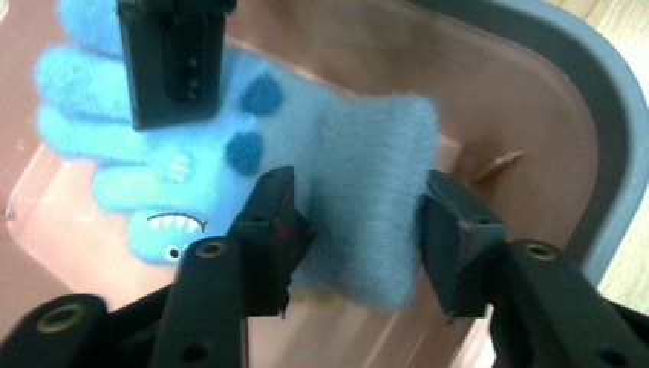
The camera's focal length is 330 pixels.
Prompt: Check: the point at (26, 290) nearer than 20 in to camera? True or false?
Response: True.

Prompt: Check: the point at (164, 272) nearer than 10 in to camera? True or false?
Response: True.

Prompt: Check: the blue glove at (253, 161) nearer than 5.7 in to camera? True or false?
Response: True.

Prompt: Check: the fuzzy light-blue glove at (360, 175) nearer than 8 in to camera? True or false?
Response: True.

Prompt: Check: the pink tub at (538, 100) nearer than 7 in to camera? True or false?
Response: True.

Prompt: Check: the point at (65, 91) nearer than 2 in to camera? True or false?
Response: False.

